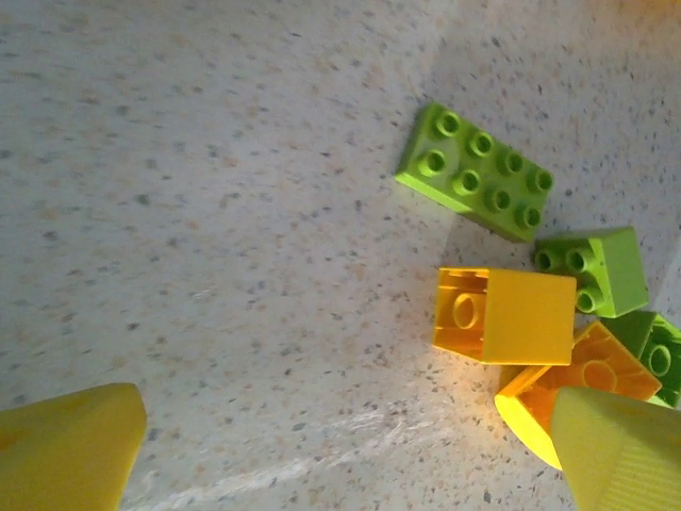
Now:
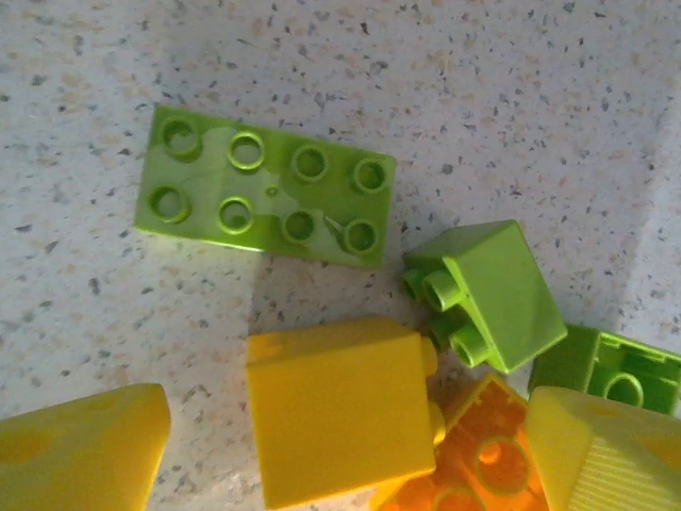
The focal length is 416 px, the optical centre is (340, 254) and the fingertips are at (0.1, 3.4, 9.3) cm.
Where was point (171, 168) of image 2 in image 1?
[434, 142]
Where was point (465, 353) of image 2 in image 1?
[590, 301]
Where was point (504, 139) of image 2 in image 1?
[603, 184]
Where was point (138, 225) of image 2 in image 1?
[403, 172]
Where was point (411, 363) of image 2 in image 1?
[570, 293]
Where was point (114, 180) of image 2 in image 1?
[384, 139]
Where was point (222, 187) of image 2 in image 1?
[459, 163]
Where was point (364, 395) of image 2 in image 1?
[545, 304]
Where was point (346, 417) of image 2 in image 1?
[534, 315]
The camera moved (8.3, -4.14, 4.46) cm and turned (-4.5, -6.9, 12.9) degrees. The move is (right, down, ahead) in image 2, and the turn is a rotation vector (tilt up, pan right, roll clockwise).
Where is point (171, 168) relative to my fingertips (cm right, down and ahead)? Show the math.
Same point in image 1: (434, 142)
Lens distortion: small
With the camera's turn undone = (434, 142) rotated by (4.5, 6.9, -12.9) degrees = (458, 77)
Disparity in x = 458 - 171 = 287 px
Pixels from centre = 458 - 340 = 118 px
Depth = (focal length * move right - pixels from centre * move ahead) / disparity = (416 * 8.3 - 118 * 4.46) / 287 = (3452.8 - 526.28) / 287 = 2926.52 / 287 = 10.2 cm
Right of the camera = (x - centre x) * depth / focal length = (171 - 340) * 10.2 / 416 = -4.1 cm
Down from the camera = (y - centre y) * depth / focal length = (168 - 254) * 10.2 / 416 = -2.1 cm
From the fingertips = (right, down, depth) - fingertips = (-4.1, -2.1, 10.2) - (0.1, 3.4, 9.3) = (-4.2, -5.5, 0.9) cm
Would closing now pinch that exact spot? no
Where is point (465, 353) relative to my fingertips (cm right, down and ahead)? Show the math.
Same point in image 1: (590, 301)
Lens distortion: small
With the camera's turn undone = (590, 301) rotated by (4.5, 6.9, -12.9) degrees = (664, 203)
Disparity in x = 664 - 465 = 199 px
Pixels from centre = 664 - 340 = 324 px
Depth = (focal length * move right - pixels from centre * move ahead) / disparity = (416 * 8.3 - 324 * 4.46) / 199 = (3452.8 - 1445.04) / 199 = 2007.76 / 199 = 10.1 cm
Right of the camera = (x - centre x) * depth / focal length = (465 - 340) * 10.1 / 416 = 3.0 cm
Down from the camera = (y - centre y) * depth / focal length = (353 - 254) * 10.1 / 416 = 2.4 cm
From the fingertips = (right, down, depth) - fingertips = (3.0, 2.4, 10.1) - (0.1, 3.4, 9.3) = (2.9, -1.0, 0.8) cm
Would closing now pinch that exact spot? maybe
